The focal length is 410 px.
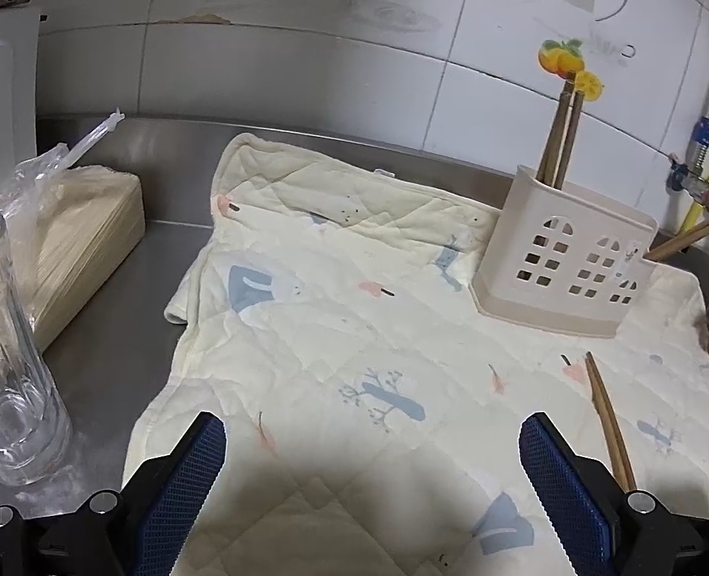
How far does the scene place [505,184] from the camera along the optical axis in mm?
437

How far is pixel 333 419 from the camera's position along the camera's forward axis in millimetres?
247

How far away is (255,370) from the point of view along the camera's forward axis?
0.264 meters

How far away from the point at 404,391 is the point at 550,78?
1.264ft

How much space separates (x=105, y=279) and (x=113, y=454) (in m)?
0.185

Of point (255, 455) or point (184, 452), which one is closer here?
point (184, 452)

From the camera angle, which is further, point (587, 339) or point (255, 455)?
point (587, 339)

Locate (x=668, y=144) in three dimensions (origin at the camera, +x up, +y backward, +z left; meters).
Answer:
(0.211, -0.423, -0.440)

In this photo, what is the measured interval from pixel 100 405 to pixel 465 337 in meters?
0.297

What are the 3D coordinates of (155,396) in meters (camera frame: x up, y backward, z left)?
(-0.071, -0.243, 0.134)

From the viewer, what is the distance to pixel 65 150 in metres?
0.259

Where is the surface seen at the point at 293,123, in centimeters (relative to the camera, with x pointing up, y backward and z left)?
(17.8, -41.5, 6.7)

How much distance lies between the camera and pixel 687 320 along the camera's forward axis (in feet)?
1.641

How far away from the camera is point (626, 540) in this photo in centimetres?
5.4

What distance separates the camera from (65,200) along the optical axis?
0.294 m

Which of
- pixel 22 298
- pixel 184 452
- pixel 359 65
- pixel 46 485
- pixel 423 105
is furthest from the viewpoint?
pixel 423 105

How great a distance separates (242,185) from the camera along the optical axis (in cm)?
40.0

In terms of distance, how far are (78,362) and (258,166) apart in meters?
0.248

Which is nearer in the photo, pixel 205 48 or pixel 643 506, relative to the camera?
pixel 643 506

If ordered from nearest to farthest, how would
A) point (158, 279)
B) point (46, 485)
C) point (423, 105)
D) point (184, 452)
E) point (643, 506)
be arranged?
point (643, 506) < point (184, 452) < point (46, 485) < point (158, 279) < point (423, 105)

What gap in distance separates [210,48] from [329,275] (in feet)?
0.906

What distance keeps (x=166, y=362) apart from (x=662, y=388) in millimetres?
483

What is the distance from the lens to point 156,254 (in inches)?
14.89
